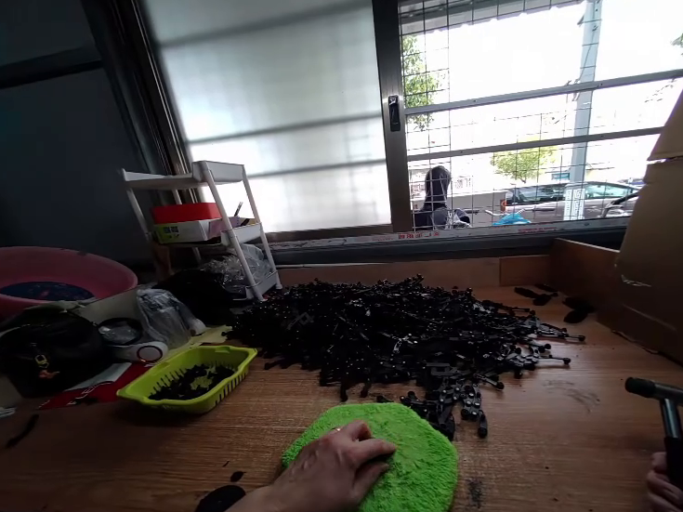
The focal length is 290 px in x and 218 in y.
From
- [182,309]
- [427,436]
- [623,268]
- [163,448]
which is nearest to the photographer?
[427,436]

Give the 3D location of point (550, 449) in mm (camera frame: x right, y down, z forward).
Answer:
(250, 308, 327)

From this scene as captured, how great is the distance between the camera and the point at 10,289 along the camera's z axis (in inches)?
33.97

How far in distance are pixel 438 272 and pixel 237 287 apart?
0.65m

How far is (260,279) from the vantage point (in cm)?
93.0

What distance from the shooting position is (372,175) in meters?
1.03

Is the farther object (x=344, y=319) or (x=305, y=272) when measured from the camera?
(x=305, y=272)

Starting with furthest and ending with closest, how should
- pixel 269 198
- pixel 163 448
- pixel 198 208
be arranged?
pixel 269 198 → pixel 198 208 → pixel 163 448

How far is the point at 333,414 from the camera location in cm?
39.4

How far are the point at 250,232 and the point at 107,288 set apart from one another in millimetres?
531

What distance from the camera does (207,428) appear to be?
1.400 feet

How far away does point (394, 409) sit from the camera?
388 mm

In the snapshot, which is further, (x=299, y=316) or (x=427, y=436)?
(x=299, y=316)

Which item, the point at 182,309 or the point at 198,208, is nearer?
the point at 182,309

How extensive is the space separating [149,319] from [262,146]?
0.79 m

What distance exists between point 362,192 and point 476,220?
114.5 centimetres

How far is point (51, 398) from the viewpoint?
21.85 inches

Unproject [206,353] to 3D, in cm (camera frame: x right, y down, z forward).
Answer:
(-28.3, 27.3, 60.1)

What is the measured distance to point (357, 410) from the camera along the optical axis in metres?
0.40

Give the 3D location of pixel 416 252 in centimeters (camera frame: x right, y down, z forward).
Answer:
(23.7, -1.3, 92.4)

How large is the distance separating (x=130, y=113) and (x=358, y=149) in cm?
73.0

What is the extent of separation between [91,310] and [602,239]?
149.1cm

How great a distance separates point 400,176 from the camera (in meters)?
0.93
